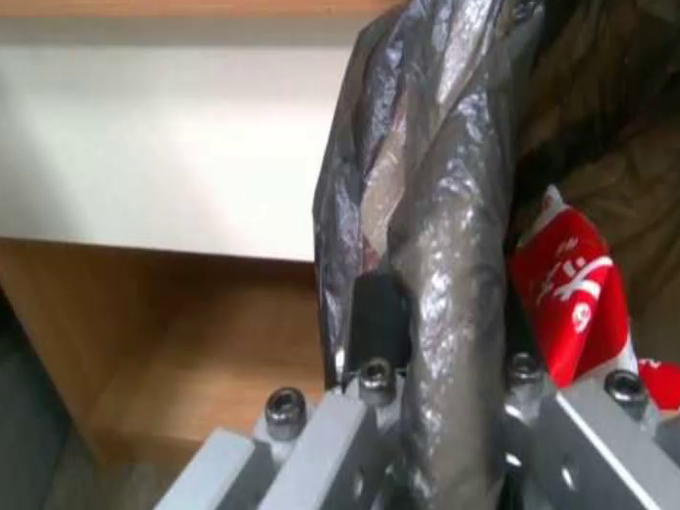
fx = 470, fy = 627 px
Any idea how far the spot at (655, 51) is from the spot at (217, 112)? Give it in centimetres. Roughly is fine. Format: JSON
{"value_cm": 24}
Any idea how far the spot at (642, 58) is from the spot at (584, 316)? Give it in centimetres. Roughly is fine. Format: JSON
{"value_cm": 10}
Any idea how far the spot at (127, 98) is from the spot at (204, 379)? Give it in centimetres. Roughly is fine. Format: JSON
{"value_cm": 33}
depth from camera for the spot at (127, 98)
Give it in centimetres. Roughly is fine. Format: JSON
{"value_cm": 31}
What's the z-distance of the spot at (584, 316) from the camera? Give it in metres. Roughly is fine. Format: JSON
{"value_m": 0.16}
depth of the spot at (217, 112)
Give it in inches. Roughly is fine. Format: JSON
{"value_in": 12}
